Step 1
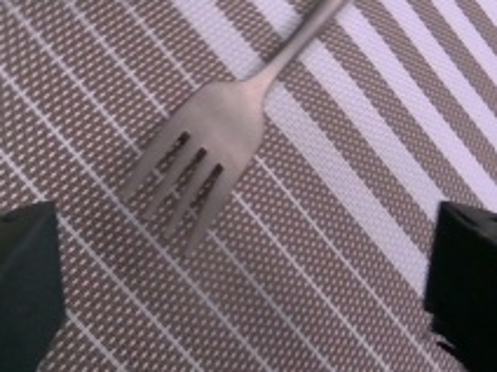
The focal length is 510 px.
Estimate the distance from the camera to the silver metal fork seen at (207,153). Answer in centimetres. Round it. 13cm.
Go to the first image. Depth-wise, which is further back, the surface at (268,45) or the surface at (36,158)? The surface at (268,45).
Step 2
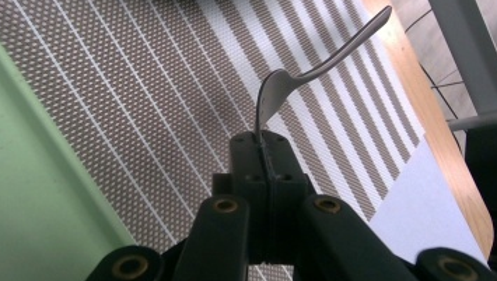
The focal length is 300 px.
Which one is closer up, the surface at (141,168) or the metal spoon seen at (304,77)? The surface at (141,168).
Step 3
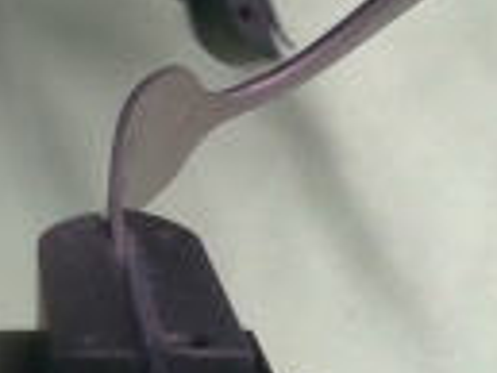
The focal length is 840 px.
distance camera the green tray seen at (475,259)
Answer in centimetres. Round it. 26cm.
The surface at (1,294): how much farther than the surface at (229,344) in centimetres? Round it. 15cm.
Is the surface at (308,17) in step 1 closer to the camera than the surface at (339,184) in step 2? Yes.
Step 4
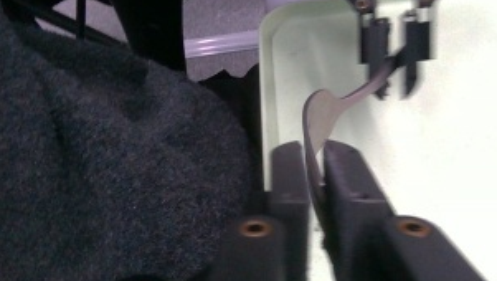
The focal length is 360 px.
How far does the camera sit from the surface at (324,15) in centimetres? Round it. 31cm.
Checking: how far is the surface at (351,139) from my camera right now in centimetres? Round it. 23cm.
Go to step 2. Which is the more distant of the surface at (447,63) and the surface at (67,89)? The surface at (447,63).
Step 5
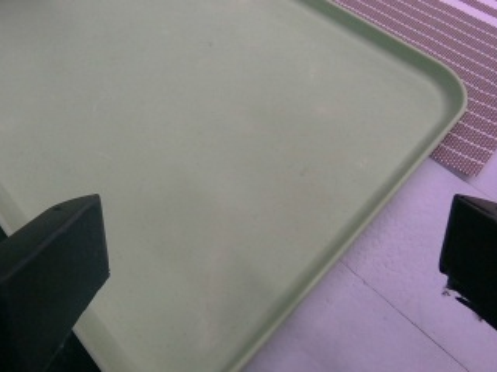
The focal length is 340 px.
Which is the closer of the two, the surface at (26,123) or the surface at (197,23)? The surface at (26,123).
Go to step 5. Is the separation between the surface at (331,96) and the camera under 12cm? No.
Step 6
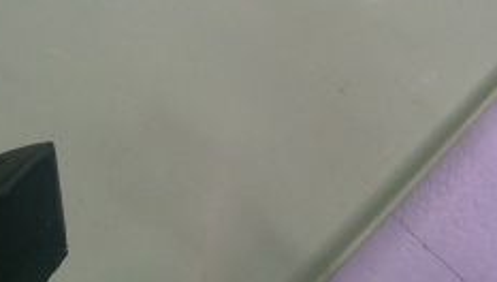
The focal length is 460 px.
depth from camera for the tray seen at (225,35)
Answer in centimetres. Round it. 20cm.
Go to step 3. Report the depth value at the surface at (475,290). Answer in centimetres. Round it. 25cm.
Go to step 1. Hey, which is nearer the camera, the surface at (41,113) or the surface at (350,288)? The surface at (41,113).
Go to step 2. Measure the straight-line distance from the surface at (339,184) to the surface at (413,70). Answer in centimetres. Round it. 20cm.
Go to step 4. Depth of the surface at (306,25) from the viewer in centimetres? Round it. 30cm.
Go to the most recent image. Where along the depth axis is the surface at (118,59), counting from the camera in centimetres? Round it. 19cm.
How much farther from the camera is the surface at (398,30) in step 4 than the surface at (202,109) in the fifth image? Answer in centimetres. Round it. 6cm.
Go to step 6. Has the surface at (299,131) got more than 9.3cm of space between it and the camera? Yes.
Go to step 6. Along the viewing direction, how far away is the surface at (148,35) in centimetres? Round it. 20cm.
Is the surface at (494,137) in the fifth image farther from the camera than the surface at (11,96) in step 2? Yes.
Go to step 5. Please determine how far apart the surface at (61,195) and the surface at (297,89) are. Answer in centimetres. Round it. 16cm.
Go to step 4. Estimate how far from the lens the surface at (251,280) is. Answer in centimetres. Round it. 6cm.
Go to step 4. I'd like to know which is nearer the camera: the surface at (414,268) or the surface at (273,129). The surface at (414,268).
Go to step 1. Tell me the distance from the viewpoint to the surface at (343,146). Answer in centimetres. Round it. 15cm.
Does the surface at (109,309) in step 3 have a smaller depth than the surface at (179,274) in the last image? Yes.
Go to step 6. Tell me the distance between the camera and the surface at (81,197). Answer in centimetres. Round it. 17cm.
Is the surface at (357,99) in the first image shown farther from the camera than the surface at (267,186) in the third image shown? No.
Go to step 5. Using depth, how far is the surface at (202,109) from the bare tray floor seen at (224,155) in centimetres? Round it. 4cm.
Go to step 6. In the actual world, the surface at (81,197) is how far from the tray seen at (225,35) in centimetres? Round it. 9cm.
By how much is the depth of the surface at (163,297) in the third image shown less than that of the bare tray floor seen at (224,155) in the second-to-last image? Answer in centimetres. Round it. 11cm.
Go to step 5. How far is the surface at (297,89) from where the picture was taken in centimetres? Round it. 23cm.
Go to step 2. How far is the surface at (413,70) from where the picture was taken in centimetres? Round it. 33cm.
